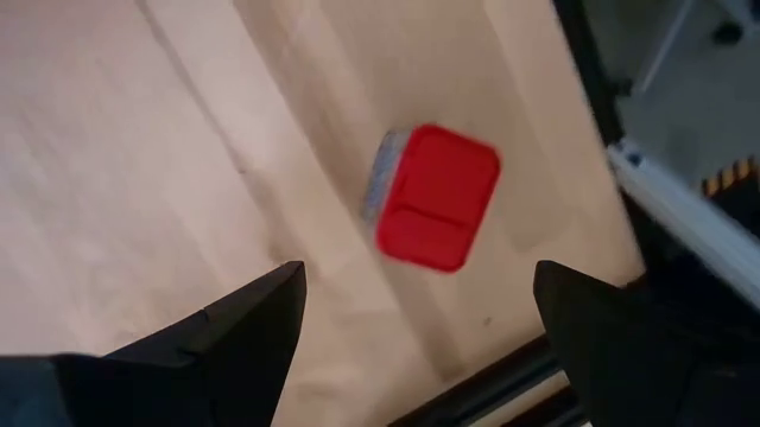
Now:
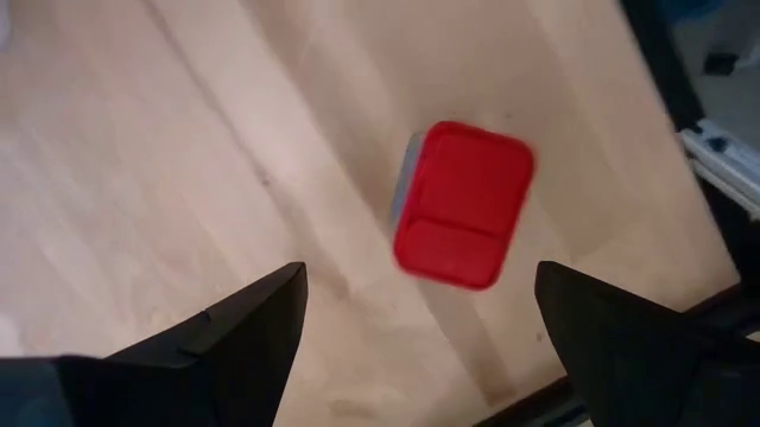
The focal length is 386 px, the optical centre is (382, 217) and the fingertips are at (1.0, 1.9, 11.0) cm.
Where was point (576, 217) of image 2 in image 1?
[523, 216]
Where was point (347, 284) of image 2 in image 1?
[318, 267]
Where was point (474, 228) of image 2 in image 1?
[448, 218]
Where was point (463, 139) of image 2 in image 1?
[443, 141]
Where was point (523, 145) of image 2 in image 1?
[492, 150]
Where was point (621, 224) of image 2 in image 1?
[559, 224]
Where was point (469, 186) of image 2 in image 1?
[446, 182]
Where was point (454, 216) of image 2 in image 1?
[431, 207]
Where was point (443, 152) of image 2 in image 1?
[425, 151]
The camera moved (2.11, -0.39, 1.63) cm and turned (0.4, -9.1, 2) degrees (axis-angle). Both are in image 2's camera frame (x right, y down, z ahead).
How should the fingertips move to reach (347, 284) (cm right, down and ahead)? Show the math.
In image 1: (318, 267)
Lens distortion: small
With the camera's turn undone = (318, 267) rotated by (-0.4, 9.1, -2) degrees = (382, 270)
Parallax in x = 382 − 347 = 35 px
Pixels from centre = 382 − 382 = 0 px
Depth = (focal length × move right − pixels from centre × move ahead) / parallax = (386 × 2.11 − 0 × 1.63) / 35 = (814.46 − 0) / 35 = 814.46 / 35 = 23.3 cm
Right of the camera = (x − centre x) × depth / focal length = (347 − 382) × 23.3 / 386 = -2.1 cm
Down from the camera = (y − centre y) × depth / focal length = (284 − 217) × 23.3 / 386 = 4.0 cm
From the fingertips = (right, down, depth) − fingertips = (-2.1, 4.0, 23.3) − (1.0, 1.9, 11.0) = (-3.1, 2.1, 12.3) cm
Between the fingers? no
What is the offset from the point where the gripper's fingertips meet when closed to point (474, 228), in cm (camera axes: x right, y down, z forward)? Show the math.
In image 1: (448, 218)
Lens distortion: small
With the camera's turn undone = (448, 218) rotated by (-0.4, 9.1, -2) degrees = (513, 217)
Parallax in x = 513 − 474 = 39 px
Pixels from centre = 513 − 382 = 131 px
Depth = (focal length × move right − pixels from centre × move ahead) / parallax = (386 × 2.11 − 131 × 1.63) / 39 = (814.46 − 213.53) / 39 = 600.93 / 39 = 15.4 cm
Right of the camera = (x − centre x) × depth / focal length = (474 − 382) × 15.4 / 386 = 3.7 cm
Down from the camera = (y − centre y) × depth / focal length = (228 − 217) × 15.4 / 386 = 0.4 cm
From the fingertips = (right, down, depth) − fingertips = (3.7, 0.4, 15.4) − (1.0, 1.9, 11.0) = (2.7, -1.5, 4.4) cm
Between the fingers? no
